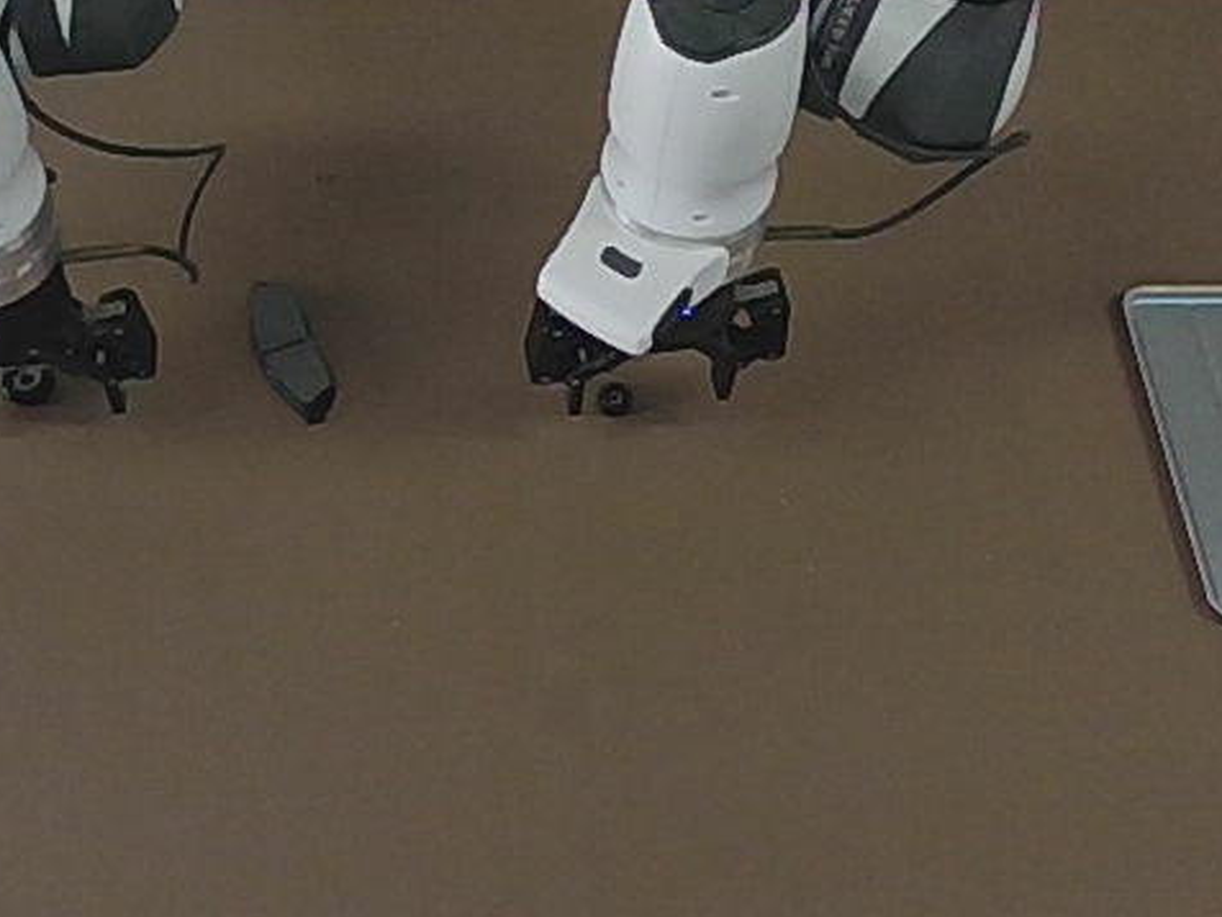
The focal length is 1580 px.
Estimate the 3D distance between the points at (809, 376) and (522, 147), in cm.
27.1
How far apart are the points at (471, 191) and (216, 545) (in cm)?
31.6
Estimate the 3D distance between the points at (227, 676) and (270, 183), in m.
0.366
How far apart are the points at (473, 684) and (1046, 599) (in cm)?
34.6
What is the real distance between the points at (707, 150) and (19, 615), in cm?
50.4
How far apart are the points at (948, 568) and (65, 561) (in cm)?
53.2
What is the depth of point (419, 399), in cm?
101.6
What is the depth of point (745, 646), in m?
0.922
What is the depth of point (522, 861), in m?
0.848
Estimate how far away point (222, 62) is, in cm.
119.1
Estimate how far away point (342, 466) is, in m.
0.988
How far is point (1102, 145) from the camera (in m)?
1.145
